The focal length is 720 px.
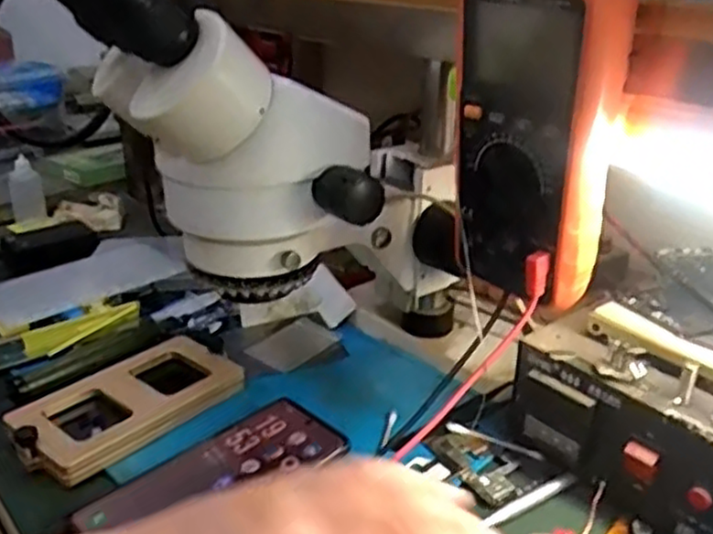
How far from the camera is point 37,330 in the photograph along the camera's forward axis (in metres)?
0.60

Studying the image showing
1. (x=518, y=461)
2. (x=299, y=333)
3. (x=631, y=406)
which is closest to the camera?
(x=631, y=406)

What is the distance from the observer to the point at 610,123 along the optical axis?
0.37 meters

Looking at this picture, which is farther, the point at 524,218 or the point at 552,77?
the point at 524,218

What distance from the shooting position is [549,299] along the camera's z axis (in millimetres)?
406

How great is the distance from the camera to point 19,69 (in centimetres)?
104.3

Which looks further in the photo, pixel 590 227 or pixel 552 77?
pixel 590 227

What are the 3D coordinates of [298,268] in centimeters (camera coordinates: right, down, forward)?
(-3.7, 0.1, 47.0)

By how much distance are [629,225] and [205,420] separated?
1.353 feet

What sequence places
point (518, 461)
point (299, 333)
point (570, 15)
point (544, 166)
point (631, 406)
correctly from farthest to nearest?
point (299, 333), point (518, 461), point (631, 406), point (544, 166), point (570, 15)

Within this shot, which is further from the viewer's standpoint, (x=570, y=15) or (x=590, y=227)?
(x=590, y=227)

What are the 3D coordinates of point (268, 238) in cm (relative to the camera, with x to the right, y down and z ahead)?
(-5.4, -1.8, 44.9)

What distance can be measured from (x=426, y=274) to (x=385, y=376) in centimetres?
9.6

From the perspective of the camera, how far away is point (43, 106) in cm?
107.2

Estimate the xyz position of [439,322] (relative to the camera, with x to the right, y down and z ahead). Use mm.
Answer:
(69, 46, 594)

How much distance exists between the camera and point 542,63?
1.171 feet

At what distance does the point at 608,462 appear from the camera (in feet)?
1.45

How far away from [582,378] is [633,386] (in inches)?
1.19

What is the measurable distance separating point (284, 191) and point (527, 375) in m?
0.20

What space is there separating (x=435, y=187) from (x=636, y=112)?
17.4 cm

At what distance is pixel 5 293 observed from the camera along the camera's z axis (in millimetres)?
664

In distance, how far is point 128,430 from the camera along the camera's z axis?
499 mm

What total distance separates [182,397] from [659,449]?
1.066ft
